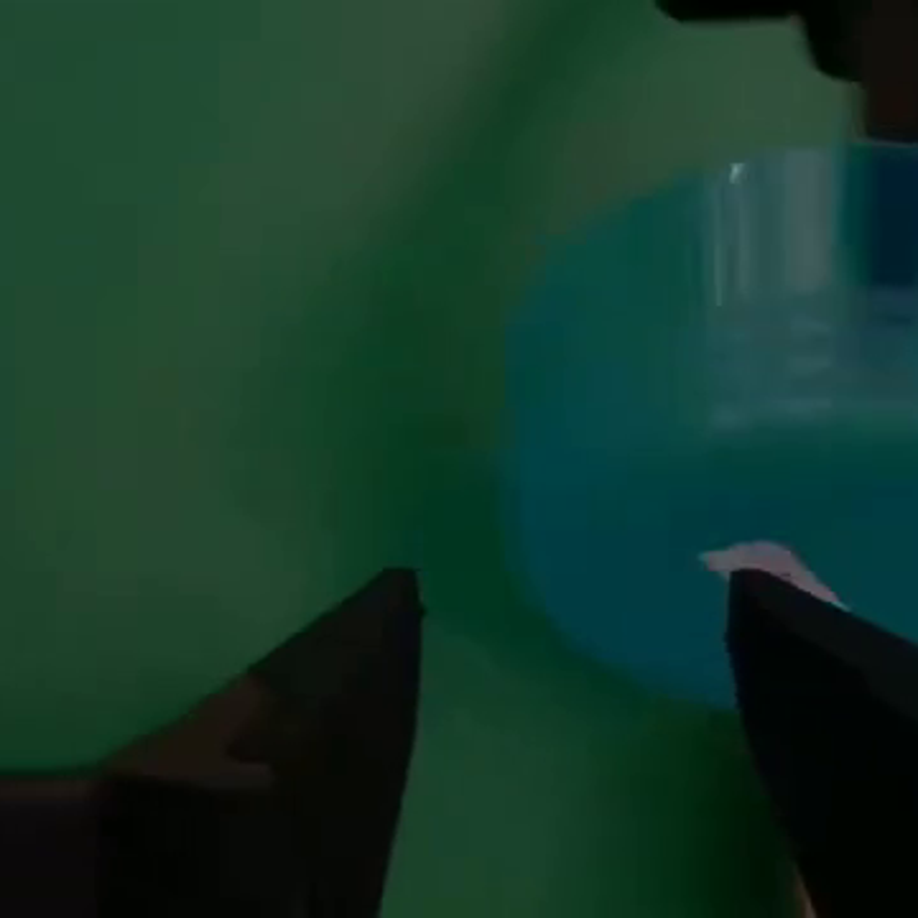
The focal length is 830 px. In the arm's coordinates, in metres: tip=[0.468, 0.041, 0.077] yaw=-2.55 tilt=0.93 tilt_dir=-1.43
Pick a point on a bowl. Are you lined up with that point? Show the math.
Bowl: pixel (840, 437)
Where the gripper would land, going straight down: (390, 696)
Error right in the picture ~ 0.024 m
Error up in the picture ~ 0.021 m
Picture right, in the arm's axes = (cos(yaw), sin(yaw)) = (cos(-2.55), sin(-2.55)) = (-0.830, -0.558)
Picture up, in the arm's axes = (-sin(yaw), cos(yaw)) = (0.558, -0.830)
Move = error right * picture right + error up * picture up = 0.024 * (-0.830, -0.558) + 0.021 * (0.558, -0.830) = (-0.008, -0.031) m
Target = tip + move = (0.468, 0.041) + (-0.008, -0.031) = (0.460, 0.010) m
Distance to move = sqrt((-0.008)**2 + (-0.031)**2) = 0.032 m
Lined up (within 0.02 m)? 0.032 >= 0.02, so no
